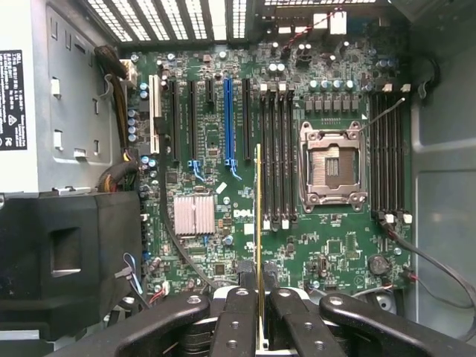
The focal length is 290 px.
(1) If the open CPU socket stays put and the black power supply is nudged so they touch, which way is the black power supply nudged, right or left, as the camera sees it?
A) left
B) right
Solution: B
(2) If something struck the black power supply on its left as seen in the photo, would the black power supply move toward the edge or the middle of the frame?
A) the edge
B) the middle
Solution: B
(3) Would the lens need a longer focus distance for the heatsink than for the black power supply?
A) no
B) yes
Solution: B
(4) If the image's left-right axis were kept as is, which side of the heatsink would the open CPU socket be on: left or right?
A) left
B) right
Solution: B
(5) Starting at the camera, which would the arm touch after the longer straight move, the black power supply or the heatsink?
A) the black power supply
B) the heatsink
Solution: B
